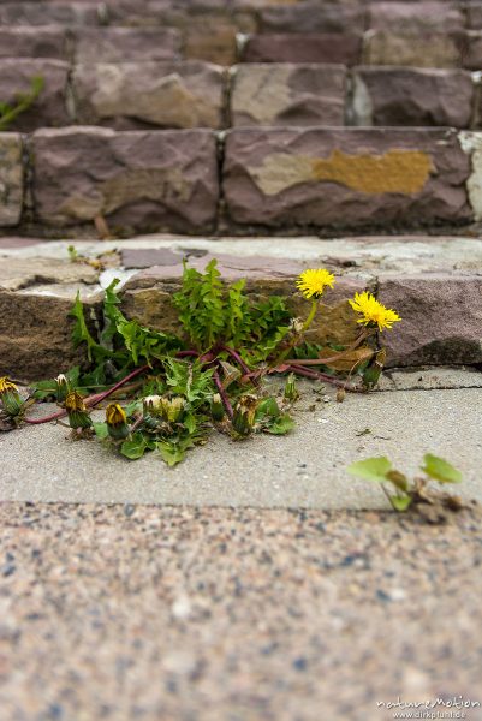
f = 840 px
the yellow dandelion flower @ 373,311 or the rough stone block @ 344,177 larger ... rough stone block
farther item, the yellow dandelion flower @ 373,311 vs the rough stone block @ 344,177 ... rough stone block
the plant growing in crack @ 414,487 long side (centimeters) ... 7.5
